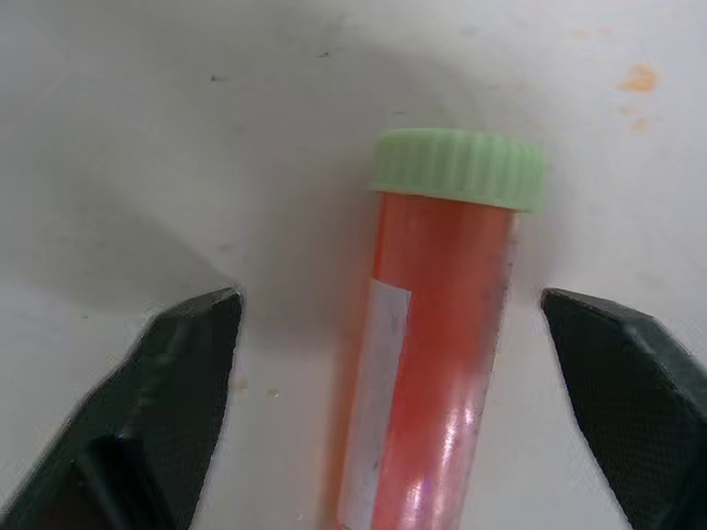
Relative to the camera, the spot at (500, 169) sits at a depth of 8.1 centimeters.
Comparing the spot at (615, 485) with the spot at (578, 20), the object at greater depth is the spot at (578, 20).
Going straight from the spot at (502, 212) to the spot at (235, 159) covers 5.9 centimeters.
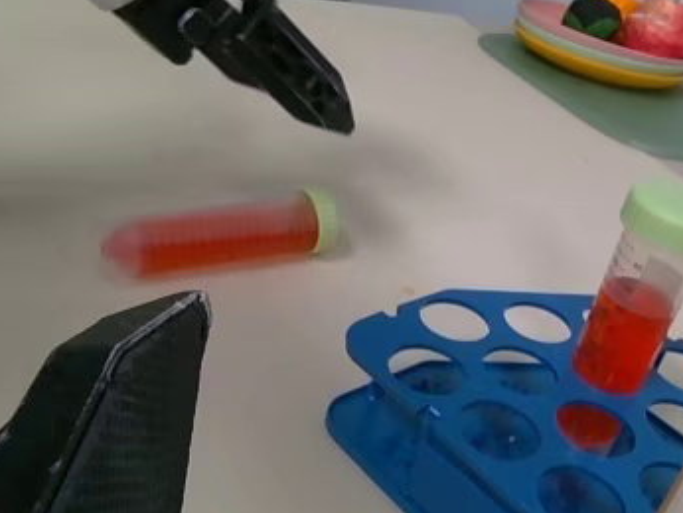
Relative to the camera, the spot at (508, 486) sits at a depth of 23.2 centimeters.
Comparing the spot at (435, 356) with the spot at (362, 208), the object at greater depth is the spot at (362, 208).
Going straight from the spot at (362, 208) to the spot at (508, 486) covers 25.1 centimeters.
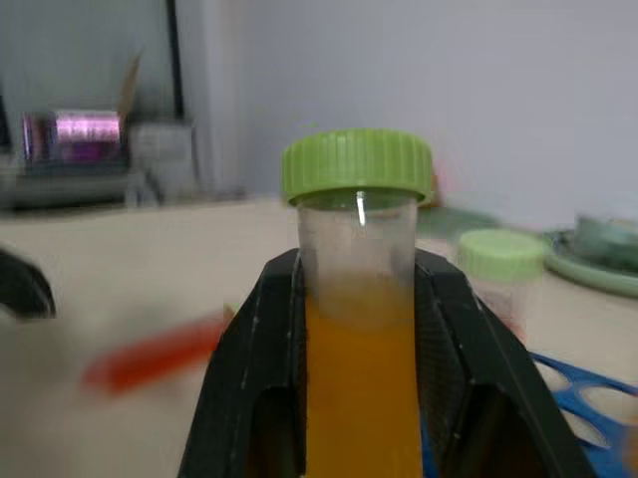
Relative to the camera, the spot at (324, 307) sits at a depth of 8.0 centimeters.
Comparing the spot at (312, 157) with the spot at (579, 242), the object at greater depth is the spot at (579, 242).
Going straight from the spot at (270, 350) to the spot at (566, 409) covers 16.8 centimeters.
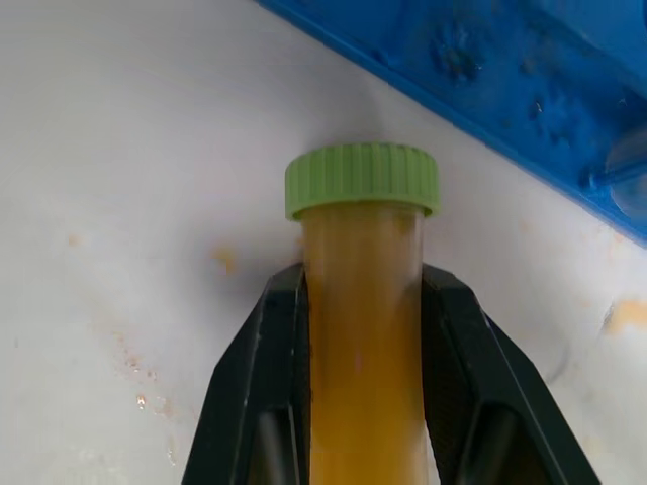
Relative to the camera, the spot at (395, 189) sits at a depth of 7.9 centimeters.
Going straight from the spot at (294, 329) to the spot at (157, 167) covers 5.9 centimeters.
